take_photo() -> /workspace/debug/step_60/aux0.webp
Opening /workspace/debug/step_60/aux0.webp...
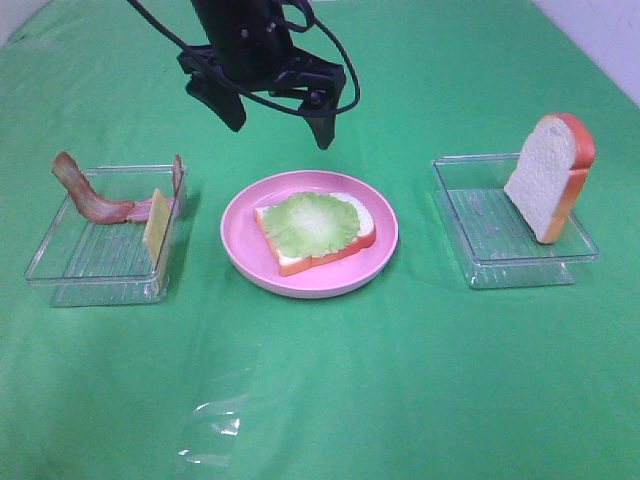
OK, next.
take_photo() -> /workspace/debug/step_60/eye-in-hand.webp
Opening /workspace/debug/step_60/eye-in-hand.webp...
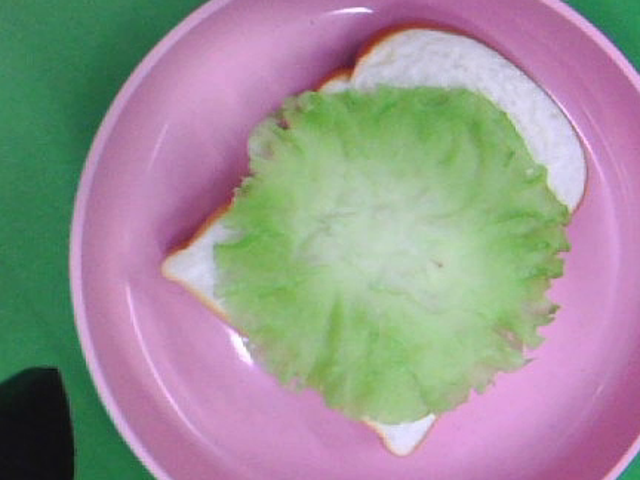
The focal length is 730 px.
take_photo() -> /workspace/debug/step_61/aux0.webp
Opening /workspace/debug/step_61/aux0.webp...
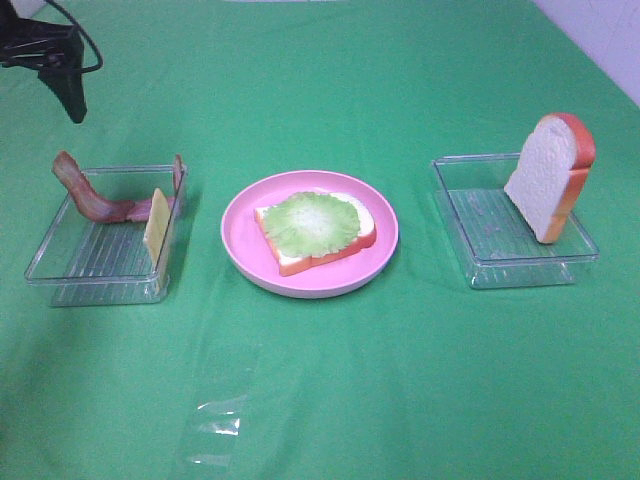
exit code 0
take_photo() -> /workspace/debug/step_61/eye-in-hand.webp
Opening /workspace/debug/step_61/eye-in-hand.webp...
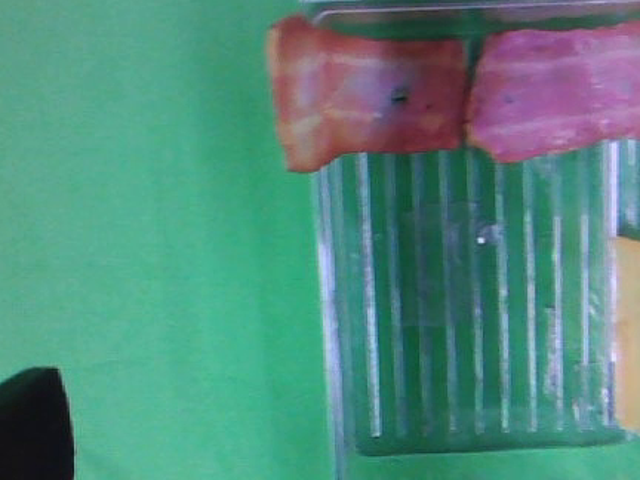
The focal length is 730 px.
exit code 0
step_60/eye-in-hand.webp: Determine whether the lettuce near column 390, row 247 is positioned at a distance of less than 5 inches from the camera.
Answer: no
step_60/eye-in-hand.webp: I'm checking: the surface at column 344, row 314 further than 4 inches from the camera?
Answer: yes
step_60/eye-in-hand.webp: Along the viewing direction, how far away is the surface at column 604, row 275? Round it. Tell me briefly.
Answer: It's about 10 inches away.
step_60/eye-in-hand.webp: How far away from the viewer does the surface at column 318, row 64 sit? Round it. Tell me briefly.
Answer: Estimated at 10 inches.
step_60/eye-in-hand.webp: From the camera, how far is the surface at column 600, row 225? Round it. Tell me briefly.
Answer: Roughly 10 inches from the viewpoint.
